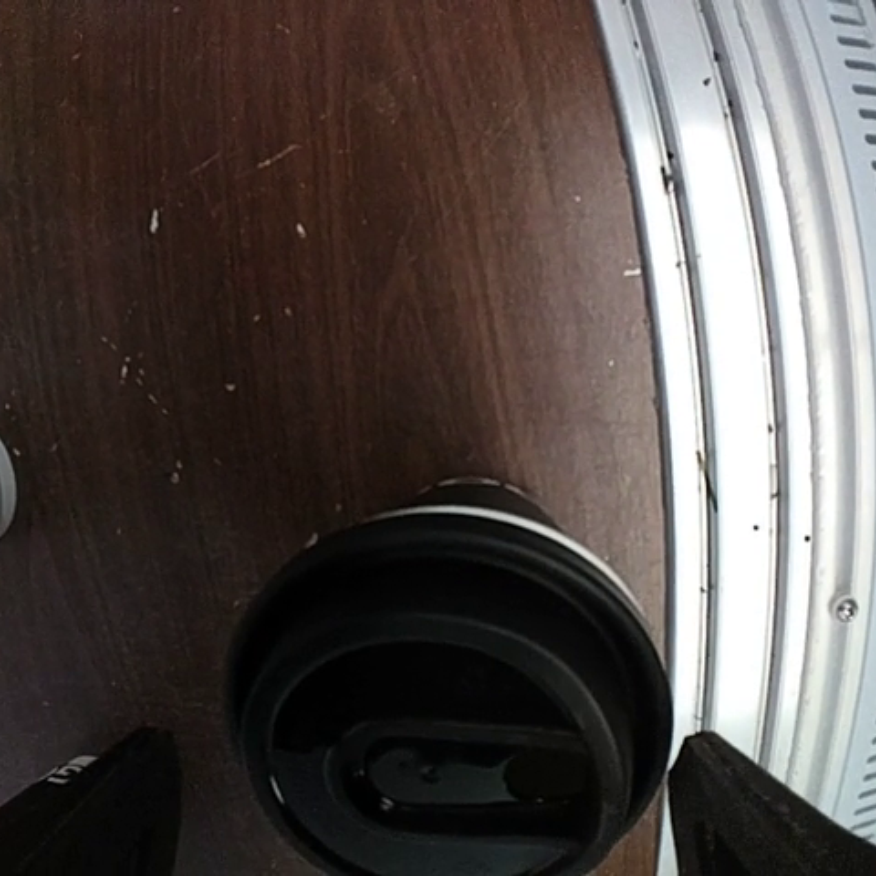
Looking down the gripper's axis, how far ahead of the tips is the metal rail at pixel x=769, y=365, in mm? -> around 129 mm
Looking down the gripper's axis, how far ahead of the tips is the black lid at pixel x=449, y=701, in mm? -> around 6 mm
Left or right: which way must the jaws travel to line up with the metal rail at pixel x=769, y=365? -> right
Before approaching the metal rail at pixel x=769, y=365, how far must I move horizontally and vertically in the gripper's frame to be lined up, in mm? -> right 123 mm, then up 36 mm
